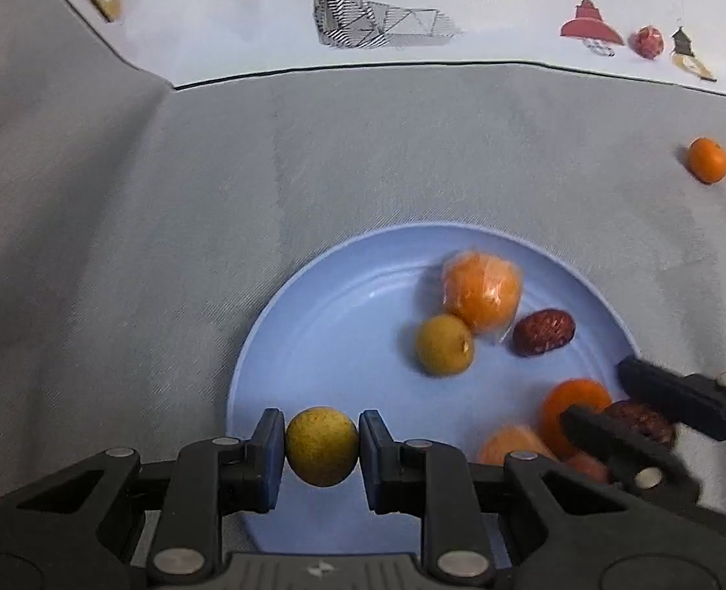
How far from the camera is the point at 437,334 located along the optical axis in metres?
0.21

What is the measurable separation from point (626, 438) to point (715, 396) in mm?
37

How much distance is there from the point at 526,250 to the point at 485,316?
0.05 m

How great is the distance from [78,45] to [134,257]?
0.472 feet

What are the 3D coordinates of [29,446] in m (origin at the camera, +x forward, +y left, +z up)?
(0.166, 0.143, -0.066)

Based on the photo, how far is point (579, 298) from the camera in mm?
234

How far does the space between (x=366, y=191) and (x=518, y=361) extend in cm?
13.4

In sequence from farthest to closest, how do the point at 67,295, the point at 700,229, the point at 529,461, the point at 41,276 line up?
the point at 700,229 → the point at 67,295 → the point at 41,276 → the point at 529,461

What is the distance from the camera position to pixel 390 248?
9.48 inches

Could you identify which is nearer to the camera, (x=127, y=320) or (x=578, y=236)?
(x=127, y=320)

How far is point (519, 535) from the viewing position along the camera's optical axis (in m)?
0.08

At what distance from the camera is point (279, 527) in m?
0.17

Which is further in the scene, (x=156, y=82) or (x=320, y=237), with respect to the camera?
(x=156, y=82)

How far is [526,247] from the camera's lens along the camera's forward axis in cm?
24.0

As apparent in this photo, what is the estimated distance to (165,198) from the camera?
27.0cm

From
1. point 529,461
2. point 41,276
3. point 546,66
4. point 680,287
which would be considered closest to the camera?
point 529,461

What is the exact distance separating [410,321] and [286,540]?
11.7 cm

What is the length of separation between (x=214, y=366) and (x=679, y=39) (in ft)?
1.90

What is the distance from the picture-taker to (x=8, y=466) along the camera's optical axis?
145 mm

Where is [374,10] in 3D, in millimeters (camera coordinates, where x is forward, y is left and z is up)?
(376, -15, 252)

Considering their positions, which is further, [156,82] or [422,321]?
[156,82]

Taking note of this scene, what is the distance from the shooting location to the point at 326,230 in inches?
10.61

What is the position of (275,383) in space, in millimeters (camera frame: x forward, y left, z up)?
(207, 38, -39)
